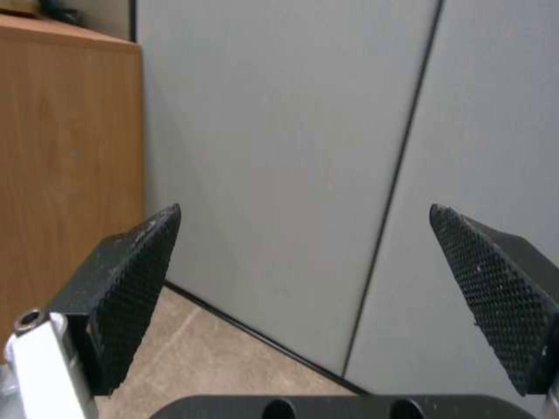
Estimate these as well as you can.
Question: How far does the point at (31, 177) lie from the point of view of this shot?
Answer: 420 millimeters

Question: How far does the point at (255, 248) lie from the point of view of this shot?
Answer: 552 millimeters

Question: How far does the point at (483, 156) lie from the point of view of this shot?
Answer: 371 millimeters

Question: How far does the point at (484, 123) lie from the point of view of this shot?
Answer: 361 millimeters

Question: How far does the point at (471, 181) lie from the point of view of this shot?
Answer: 385 millimeters

